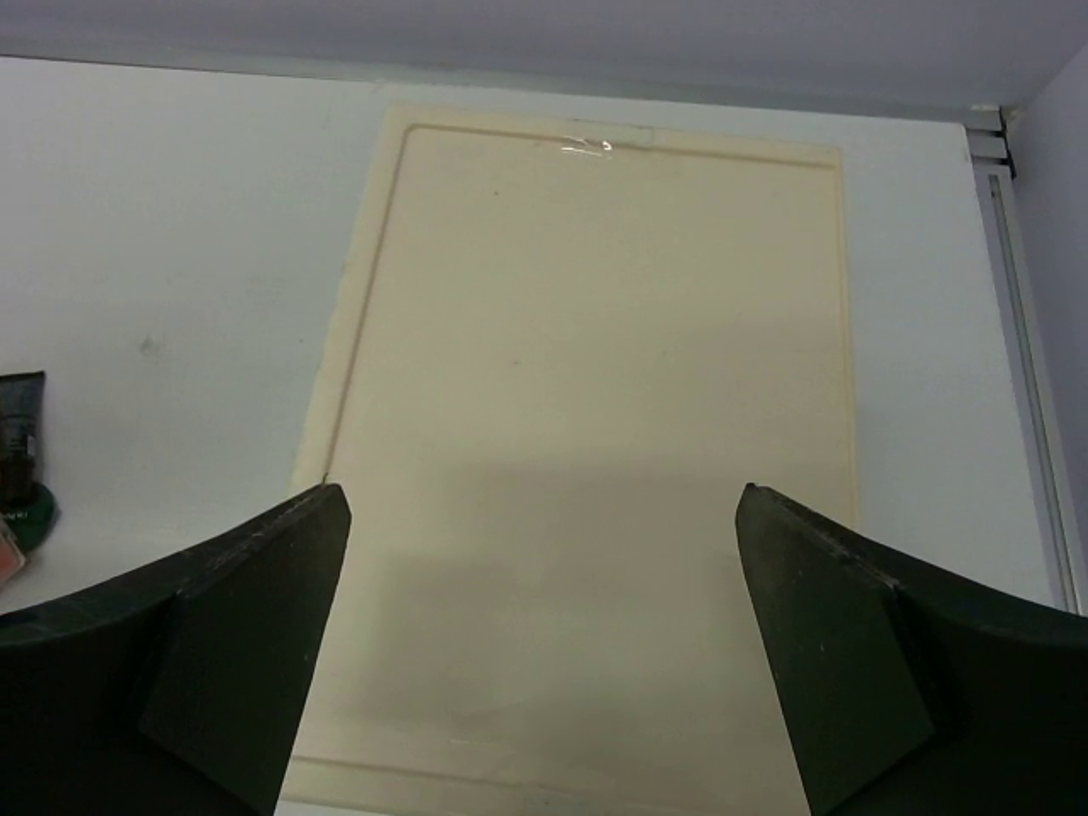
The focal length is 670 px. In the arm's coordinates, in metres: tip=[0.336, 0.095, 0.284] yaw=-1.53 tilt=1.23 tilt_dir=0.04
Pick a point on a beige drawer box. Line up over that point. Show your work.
Beige drawer box: pixel (541, 493)
Where the gripper would land: (538, 536)
Error right in the image ≈ 0.000 m
Error up in the image ≈ 0.012 m
Image right, in the arm's axes = (cos(yaw), sin(yaw)) = (cos(-1.53), sin(-1.53)) = (0.041, -0.999)
Image up, in the arm's axes = (-sin(yaw), cos(yaw)) = (0.999, 0.041)
Move = error right × image right + error up × image up = 0.000 × (0.041, -0.999) + 0.012 × (0.999, 0.041) = (0.012, 0.000) m
Goal = tip + move = (0.336, 0.095) + (0.012, 0.000) = (0.348, 0.095) m
Length of the move = √(0.012² + 0.000²) = 0.012 m
Lined up to begin with (within 0.02 m)? 0.012 < 0.02, so yes
